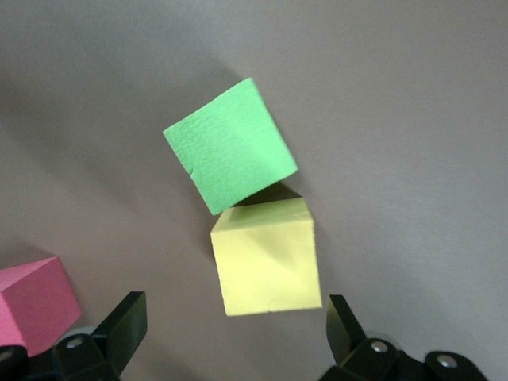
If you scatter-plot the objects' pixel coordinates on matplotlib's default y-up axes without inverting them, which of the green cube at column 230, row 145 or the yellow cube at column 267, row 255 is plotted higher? the yellow cube
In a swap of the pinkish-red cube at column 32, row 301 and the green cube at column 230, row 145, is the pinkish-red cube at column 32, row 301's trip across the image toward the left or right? right
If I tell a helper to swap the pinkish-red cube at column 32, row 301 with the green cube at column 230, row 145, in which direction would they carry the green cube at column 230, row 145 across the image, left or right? left
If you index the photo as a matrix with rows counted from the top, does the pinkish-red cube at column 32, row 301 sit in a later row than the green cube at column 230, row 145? yes
